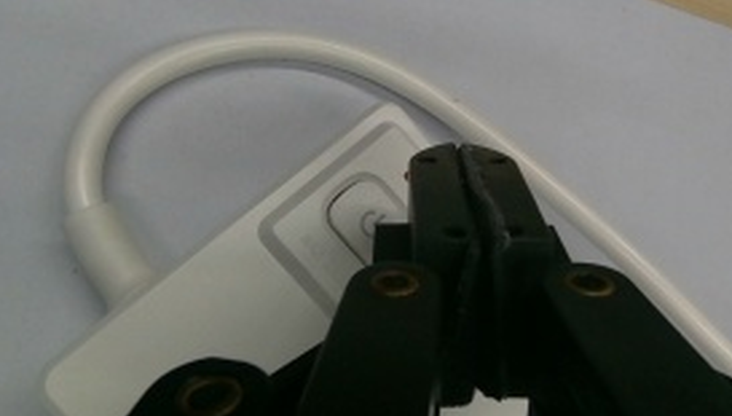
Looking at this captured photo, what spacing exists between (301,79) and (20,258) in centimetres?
7.3

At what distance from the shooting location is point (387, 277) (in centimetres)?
7.5

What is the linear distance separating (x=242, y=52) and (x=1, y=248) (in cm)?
6.6

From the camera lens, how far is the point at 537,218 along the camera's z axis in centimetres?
8.2

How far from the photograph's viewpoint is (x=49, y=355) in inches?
4.68

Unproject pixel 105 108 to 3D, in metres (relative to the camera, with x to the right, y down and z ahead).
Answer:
(-0.055, -0.021, 0.129)

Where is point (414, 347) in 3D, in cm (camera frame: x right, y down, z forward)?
(0.5, 1.5, 6.3)

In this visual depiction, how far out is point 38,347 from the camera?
119 millimetres

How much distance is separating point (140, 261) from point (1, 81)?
2.00 inches

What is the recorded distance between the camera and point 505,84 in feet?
0.55

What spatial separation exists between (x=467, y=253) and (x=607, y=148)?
115 mm

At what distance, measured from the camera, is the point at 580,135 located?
173mm

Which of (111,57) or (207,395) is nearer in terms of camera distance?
(207,395)

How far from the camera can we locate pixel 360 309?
0.07 m

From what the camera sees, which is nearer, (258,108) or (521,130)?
(258,108)

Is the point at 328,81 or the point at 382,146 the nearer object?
the point at 382,146

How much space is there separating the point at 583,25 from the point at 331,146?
111 mm

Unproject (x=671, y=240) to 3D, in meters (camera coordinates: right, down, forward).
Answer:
(0.095, 0.010, 0.173)

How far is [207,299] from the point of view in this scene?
0.11 meters

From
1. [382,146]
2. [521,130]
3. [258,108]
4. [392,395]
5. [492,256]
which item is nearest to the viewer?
[392,395]

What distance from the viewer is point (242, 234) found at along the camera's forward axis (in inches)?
4.38

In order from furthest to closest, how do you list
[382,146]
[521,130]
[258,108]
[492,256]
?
[521,130], [258,108], [382,146], [492,256]
